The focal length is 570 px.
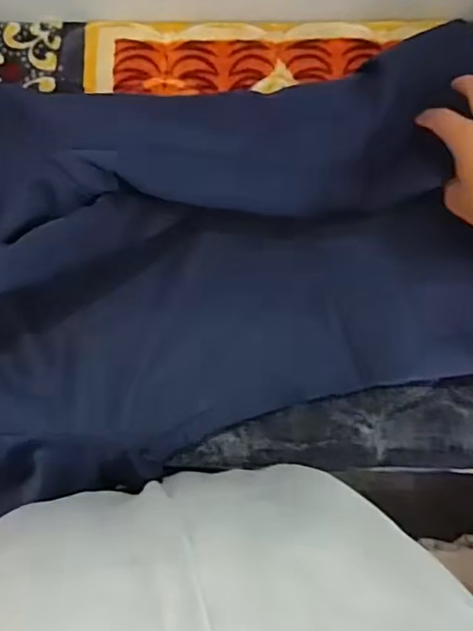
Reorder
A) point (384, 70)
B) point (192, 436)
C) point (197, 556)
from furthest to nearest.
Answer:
point (384, 70) → point (192, 436) → point (197, 556)

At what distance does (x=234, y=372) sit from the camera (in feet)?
1.429

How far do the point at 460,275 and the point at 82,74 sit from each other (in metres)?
0.363

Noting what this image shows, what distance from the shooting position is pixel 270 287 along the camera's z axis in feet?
1.440

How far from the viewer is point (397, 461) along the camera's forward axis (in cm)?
45.2

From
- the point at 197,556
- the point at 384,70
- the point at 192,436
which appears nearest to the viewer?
the point at 197,556

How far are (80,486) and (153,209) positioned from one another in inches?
8.14

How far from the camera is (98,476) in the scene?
1.350ft

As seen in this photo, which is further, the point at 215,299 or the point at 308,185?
the point at 308,185

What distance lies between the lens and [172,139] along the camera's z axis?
502 millimetres

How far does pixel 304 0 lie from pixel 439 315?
31.7 cm

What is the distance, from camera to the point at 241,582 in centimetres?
25.7

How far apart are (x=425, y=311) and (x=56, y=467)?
0.288 meters

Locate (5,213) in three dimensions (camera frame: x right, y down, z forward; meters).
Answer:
(-0.167, -0.074, 0.384)

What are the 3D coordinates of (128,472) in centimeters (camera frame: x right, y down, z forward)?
(-8.0, 10.9, 41.2)

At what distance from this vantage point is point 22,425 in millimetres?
406

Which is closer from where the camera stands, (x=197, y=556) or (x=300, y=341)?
(x=197, y=556)

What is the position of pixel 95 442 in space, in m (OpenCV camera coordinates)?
(-0.104, 0.089, 0.411)

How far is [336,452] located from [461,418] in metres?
0.099

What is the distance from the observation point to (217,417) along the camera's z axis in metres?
0.430

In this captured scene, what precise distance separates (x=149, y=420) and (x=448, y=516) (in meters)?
1.165

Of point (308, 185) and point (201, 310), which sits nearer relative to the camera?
point (201, 310)

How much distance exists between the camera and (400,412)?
1.505ft
